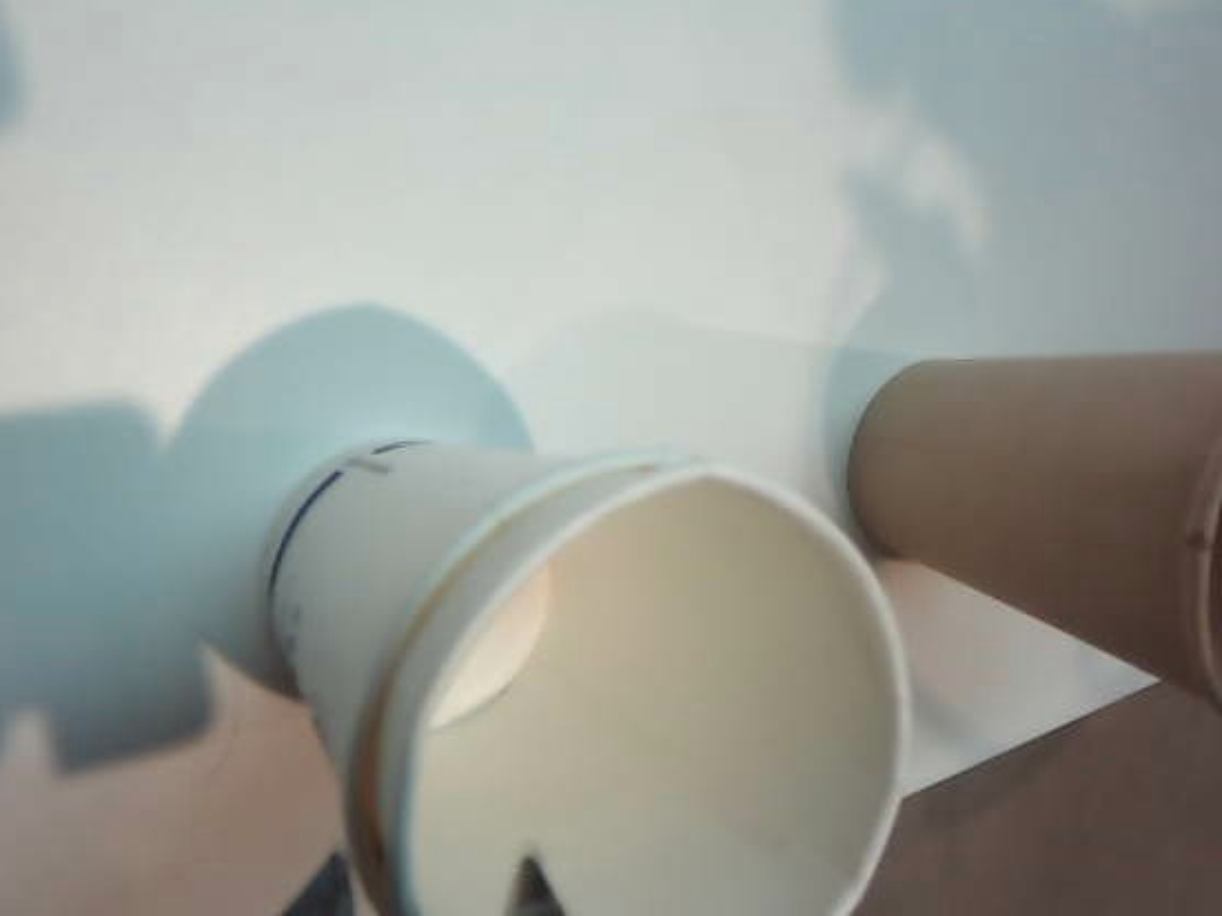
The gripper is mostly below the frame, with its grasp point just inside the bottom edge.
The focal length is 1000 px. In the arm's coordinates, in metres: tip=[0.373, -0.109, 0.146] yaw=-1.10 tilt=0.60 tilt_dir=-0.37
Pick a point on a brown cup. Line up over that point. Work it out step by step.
Brown cup: at (1052, 480)
Where the gripper would land: (384, 833)
Error right in the image ≈ 0.153 m
Error up in the image ≈ 0.030 m
Image right, in the arm's axes = (cos(yaw), sin(yaw)) = (cos(-1.10), sin(-1.10)) = (0.454, -0.891)
Image up, in the arm's axes = (-sin(yaw), cos(yaw)) = (0.891, 0.454)
Move = error right · image right + error up · image up = 0.153 · (0.454, -0.891) + 0.030 · (0.891, 0.454) = (0.096, -0.123) m
Target = tip + move = (0.373, -0.109) + (0.096, -0.123) = (0.469, -0.232) m
Length of the move = √(0.096² + (-0.123)²) = 0.156 m
Already lined up (within 0.02 m)? 0.156 ≥ 0.02, so no
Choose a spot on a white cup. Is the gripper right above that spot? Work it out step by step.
White cup: at (613, 668)
Where the gripper would land: (384, 833)
Error right in the image ≈ 0.068 m
Error up in the image ≈ -0.008 m, after correcting for the viewing angle (in raw pixels, the point is above the landing spot)
Image right, in the arm's axes = (cos(yaw), sin(yaw)) = (cos(-1.10), sin(-1.10)) = (0.454, -0.891)
Image up, in the arm's axes = (-sin(yaw), cos(yaw)) = (0.891, 0.454)
Move = error right · image right + error up · image up = 0.068 · (0.454, -0.891) + (-0.008) · (0.891, 0.454) = (0.024, -0.064) m
Target = tip + move = (0.373, -0.109) + (0.024, -0.064) = (0.397, -0.173) m
Length of the move = √(0.024² + (-0.064)²) = 0.068 m
Lined up (within 0.02 m)? 0.068 ≥ 0.02, so no
